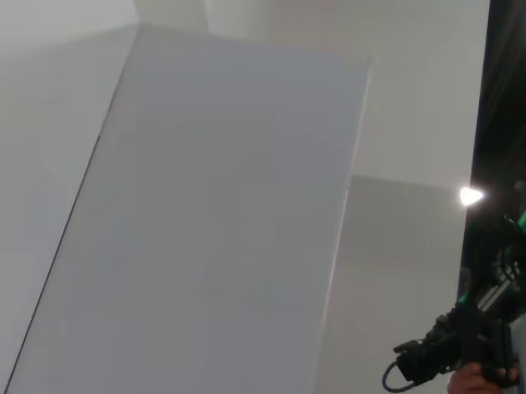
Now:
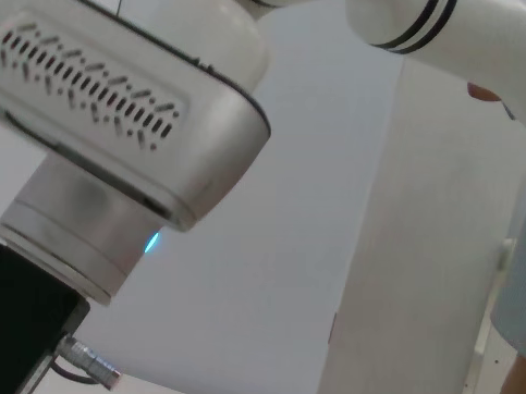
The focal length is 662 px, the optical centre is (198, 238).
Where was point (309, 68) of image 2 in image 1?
[224, 368]
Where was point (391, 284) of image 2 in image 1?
out of view
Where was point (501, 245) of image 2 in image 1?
out of view
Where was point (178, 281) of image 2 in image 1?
out of view
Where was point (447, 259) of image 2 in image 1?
out of view
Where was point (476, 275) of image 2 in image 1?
out of view
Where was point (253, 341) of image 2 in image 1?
out of view
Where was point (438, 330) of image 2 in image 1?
out of view
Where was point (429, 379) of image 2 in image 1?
out of view
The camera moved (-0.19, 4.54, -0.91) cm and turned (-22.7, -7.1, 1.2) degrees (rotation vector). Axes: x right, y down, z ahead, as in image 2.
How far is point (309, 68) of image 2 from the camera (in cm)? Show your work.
In image 1: (224, 368)
Lens distortion: small
Without the rotation = (224, 368) rotated by (22.7, 7.1, -1.2) degrees = (308, 100)
Parallax in y = 100 - 68 = 32 px
Pixels from centre = 100 - 238 = -138 px
Depth = (focal length * move down - pixels from centre * move ahead) / parallax = (662 * 4.54 - (-138) * (-0.91)) / 32 = (3005.48 - 125.58) / 32 = 2879.9 / 32 = 90.0 cm
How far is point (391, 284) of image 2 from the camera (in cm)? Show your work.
In image 1: out of view, so can't triangulate
Estimated depth ~ 181.7 cm
